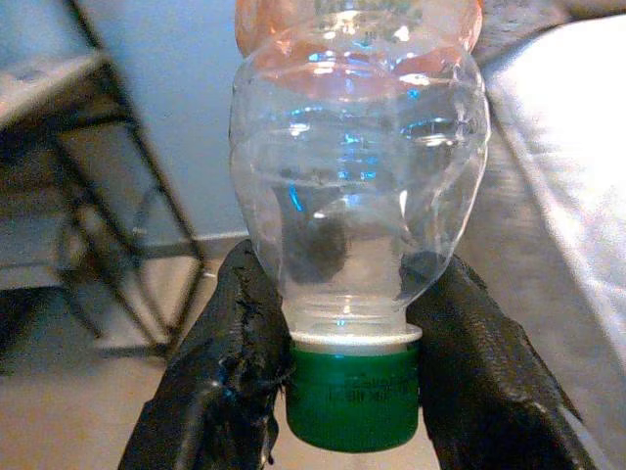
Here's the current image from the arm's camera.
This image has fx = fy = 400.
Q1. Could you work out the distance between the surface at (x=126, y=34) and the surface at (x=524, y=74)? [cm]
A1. Roughly 79.8 cm.

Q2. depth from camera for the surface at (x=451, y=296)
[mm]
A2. Roughly 70 mm.

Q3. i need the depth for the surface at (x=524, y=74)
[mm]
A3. Roughly 551 mm.

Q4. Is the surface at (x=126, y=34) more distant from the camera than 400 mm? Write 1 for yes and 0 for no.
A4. 1

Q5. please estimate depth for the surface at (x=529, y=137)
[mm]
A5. Roughly 493 mm.

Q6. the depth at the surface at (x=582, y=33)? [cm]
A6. Roughly 56.8 cm.

